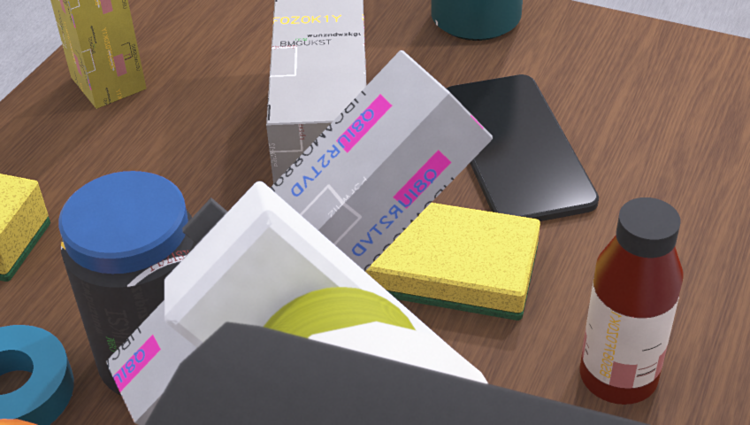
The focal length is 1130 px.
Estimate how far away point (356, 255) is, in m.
0.49
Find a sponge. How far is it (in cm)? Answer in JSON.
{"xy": [462, 261], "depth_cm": 67.7}
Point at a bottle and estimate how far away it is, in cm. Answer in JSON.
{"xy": [632, 304], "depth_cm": 57.2}
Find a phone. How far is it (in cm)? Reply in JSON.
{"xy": [524, 151], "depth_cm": 77.2}
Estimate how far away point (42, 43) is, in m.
1.95
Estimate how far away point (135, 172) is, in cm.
59.9
